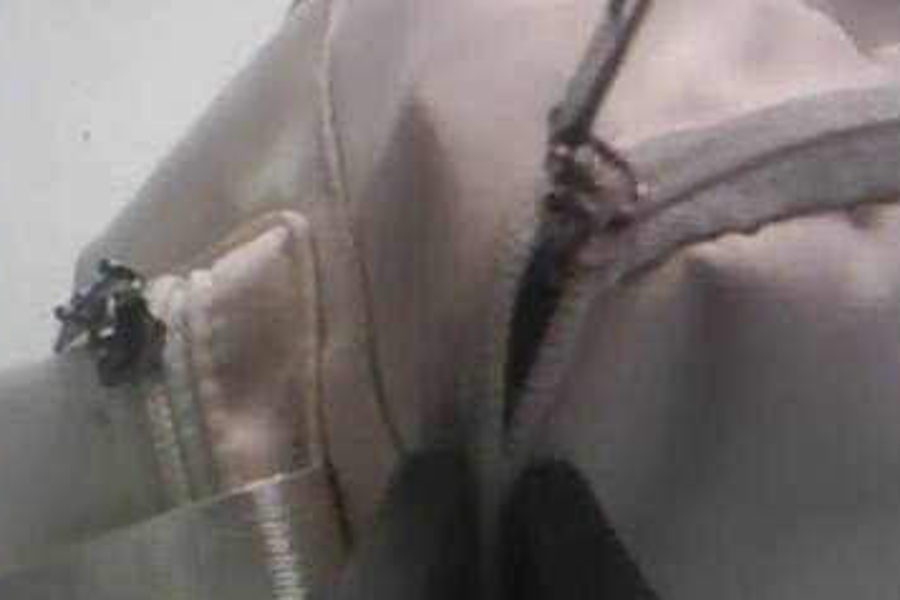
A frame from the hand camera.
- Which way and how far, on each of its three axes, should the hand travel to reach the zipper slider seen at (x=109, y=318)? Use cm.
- Left by 4.6 centimetres, up by 0.8 centimetres, forward by 3.9 centimetres.
